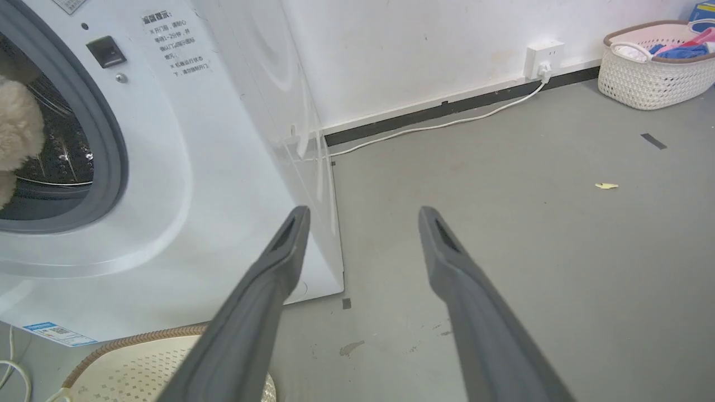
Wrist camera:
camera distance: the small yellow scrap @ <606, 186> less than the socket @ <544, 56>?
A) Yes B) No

A)

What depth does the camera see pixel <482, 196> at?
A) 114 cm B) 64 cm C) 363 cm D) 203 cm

B)

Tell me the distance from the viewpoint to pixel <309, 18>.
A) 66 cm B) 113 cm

A)

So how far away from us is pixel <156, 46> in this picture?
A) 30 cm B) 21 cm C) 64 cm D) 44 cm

B)

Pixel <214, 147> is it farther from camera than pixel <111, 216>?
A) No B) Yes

A)

